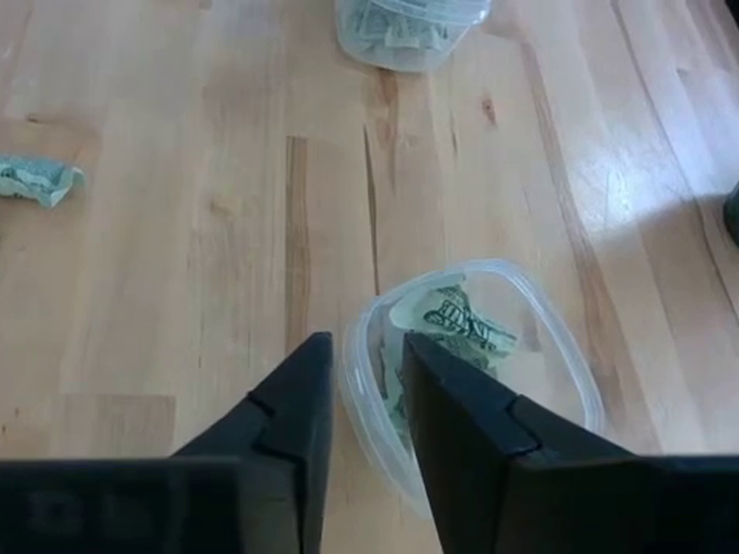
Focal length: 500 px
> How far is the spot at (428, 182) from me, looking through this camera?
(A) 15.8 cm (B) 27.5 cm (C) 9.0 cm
(B)
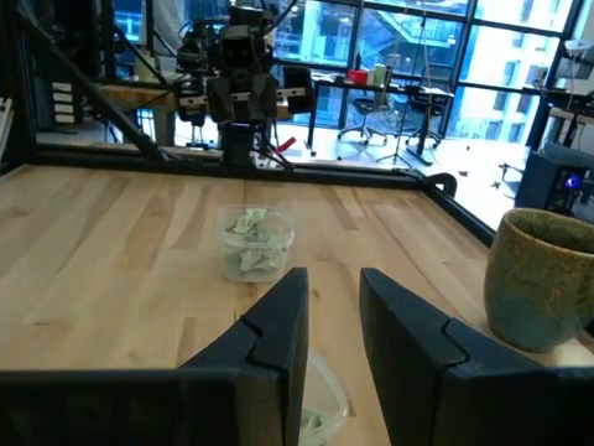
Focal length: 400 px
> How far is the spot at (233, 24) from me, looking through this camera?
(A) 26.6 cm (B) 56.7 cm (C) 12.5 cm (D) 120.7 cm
(B)
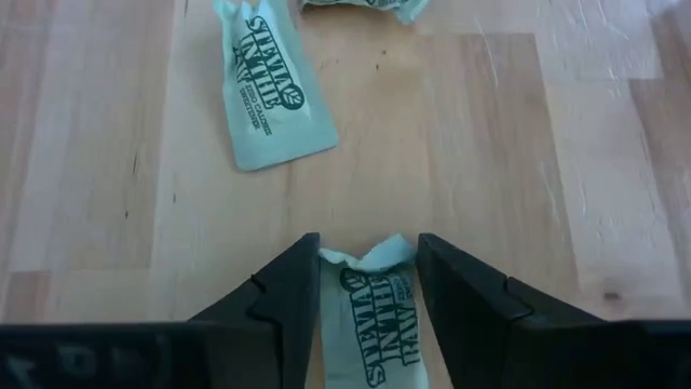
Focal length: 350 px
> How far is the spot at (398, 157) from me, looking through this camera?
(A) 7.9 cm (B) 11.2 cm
(B)
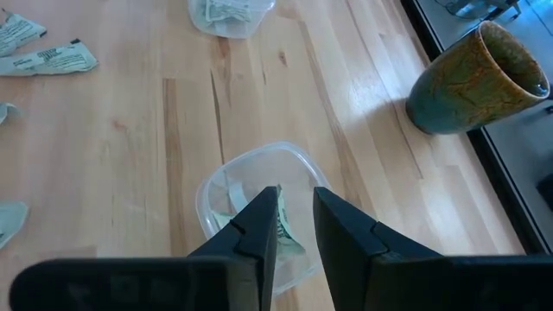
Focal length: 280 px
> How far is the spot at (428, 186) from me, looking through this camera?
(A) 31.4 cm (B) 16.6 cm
(A)
